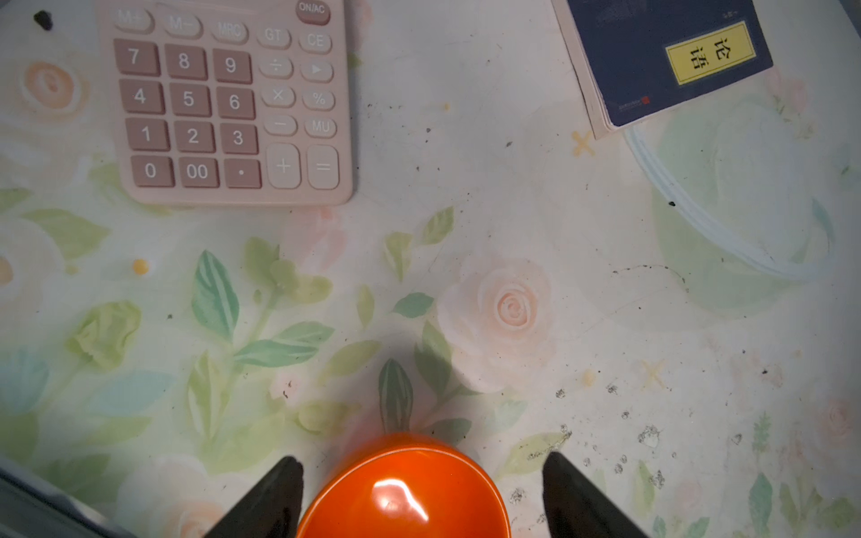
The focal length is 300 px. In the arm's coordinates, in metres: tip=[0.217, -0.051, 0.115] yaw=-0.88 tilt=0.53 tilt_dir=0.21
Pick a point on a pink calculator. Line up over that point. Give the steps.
Pink calculator: pixel (228, 102)
Where the gripper would land: (378, 365)
Gap right in the picture ≈ -0.080 m
Gap up in the picture ≈ 0.139 m
Picture right, in the arm's axes = (cos(yaw), sin(yaw)) = (cos(-0.88), sin(-0.88)) = (0.637, -0.771)
Picture up, in the arm's axes = (-sin(yaw), cos(yaw)) = (0.771, 0.637)
Move = gap right · picture right + gap up · picture up = -0.080 · (0.637, -0.771) + 0.139 · (0.771, 0.637) = (0.056, 0.150) m
Target = tip + move = (0.217, -0.051) + (0.056, 0.150) = (0.273, 0.099) m
Distance to move = √(0.056² + 0.150²) = 0.160 m
Lined up already (within 0.02 m)? 0.160 ≥ 0.02, so no
